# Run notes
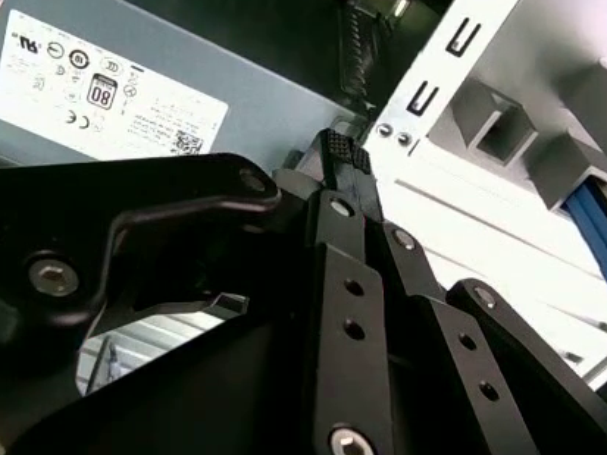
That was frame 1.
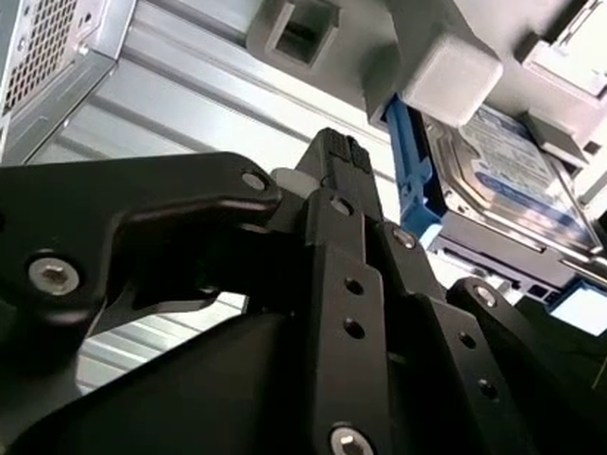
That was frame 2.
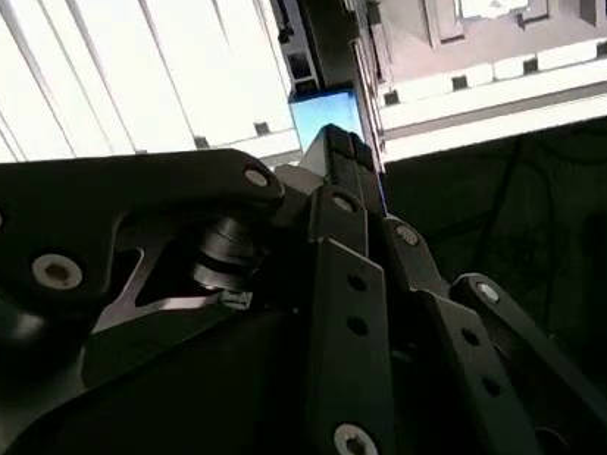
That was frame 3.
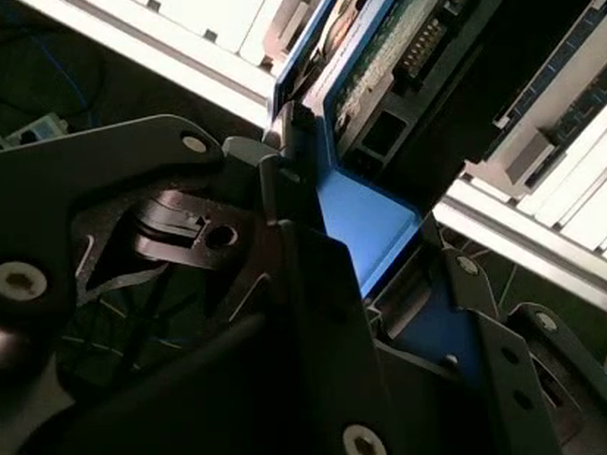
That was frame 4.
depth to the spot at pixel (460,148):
12.8 cm
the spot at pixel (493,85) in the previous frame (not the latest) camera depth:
33.3 cm
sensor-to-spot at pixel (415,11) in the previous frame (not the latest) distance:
30.3 cm
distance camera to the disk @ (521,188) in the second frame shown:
26.7 cm
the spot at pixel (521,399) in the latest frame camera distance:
9.0 cm
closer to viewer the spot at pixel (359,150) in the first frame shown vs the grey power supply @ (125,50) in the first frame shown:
The spot at pixel (359,150) in the first frame shown
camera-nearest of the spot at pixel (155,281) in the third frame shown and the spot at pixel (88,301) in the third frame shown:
The spot at pixel (88,301) in the third frame shown
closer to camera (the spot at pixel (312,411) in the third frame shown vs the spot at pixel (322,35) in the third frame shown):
The spot at pixel (312,411) in the third frame shown
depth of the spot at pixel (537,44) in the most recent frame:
11.7 cm
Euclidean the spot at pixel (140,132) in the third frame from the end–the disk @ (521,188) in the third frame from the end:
24.3 cm
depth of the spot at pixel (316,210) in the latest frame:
11.1 cm
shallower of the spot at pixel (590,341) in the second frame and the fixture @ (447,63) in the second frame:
The fixture @ (447,63) in the second frame
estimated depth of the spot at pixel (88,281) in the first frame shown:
7.3 cm
